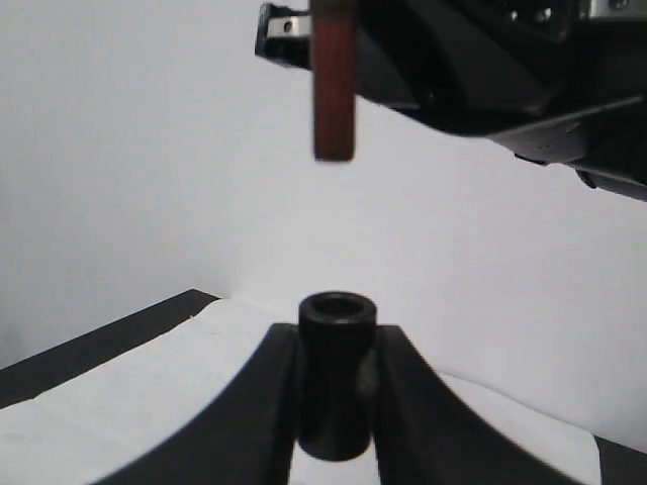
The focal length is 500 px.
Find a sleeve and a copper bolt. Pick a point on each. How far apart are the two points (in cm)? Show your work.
Sleeve: at (337, 376), depth ≈ 10.2 cm
Copper bolt: at (335, 87), depth ≈ 9.7 cm
Difference in the image plane ≈ 5.8 cm
Depth difference = 10.2 - 9.7 = 0.5 cm
Total distance = √(difference in the image plane² + depth difference²) = √(5.8² + 0.5²) = 5.8 cm
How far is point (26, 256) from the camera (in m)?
1.041
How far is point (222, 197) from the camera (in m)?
0.790
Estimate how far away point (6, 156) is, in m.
0.990
